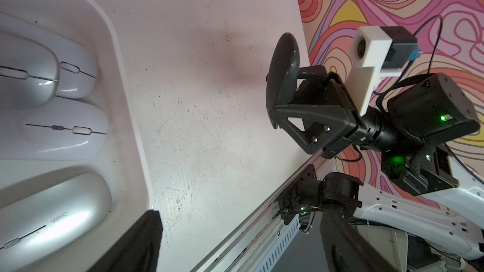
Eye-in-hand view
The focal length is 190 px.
[request] Gripper frame: the white mouse at (x=77, y=62)'s up/down offset from the tool axis? Roughly is fine.
[reply] Measured in the wrist cam image, the white mouse at (x=77, y=62)'s vertical distance from the end effector's aim line is 0.04 m up.
[request] By how much should the gripper move forward to bring its tips level with the white mouse at (x=77, y=62)? Roughly is fine.
[reply] Ignoring sideways offset, the white mouse at (x=77, y=62) is ahead of the fingertips along the tool axis by 0.14 m.
[request] By how much, and which way, is the white mouse at (x=77, y=62) off to the side of the gripper? Roughly is fine.
[reply] Centering the tool tip on the white mouse at (x=77, y=62) calls for a sideways translation of 0.18 m to the left.
